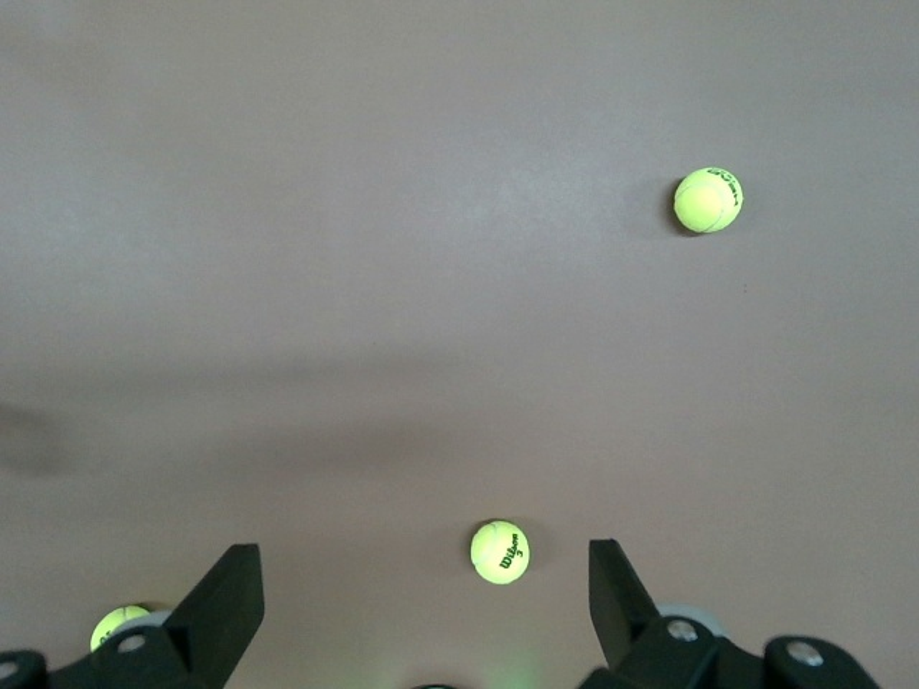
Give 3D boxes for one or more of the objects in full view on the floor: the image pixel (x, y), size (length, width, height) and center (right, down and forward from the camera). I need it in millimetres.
1. yellow tennis ball: [708, 200]; [62, 61, 62]; [258, -152, 589] mm
2. yellow tennis ball: [500, 554]; [65, 59, 64]; [46, 236, 647] mm

